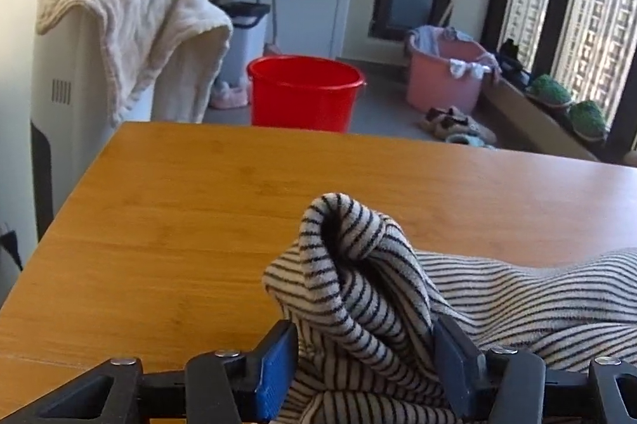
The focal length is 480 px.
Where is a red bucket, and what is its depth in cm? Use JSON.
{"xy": [295, 91], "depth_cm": 117.6}
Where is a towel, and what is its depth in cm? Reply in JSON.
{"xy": [162, 31], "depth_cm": 39.2}
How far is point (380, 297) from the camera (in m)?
0.141
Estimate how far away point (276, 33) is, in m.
2.342
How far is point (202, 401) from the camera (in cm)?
7.8
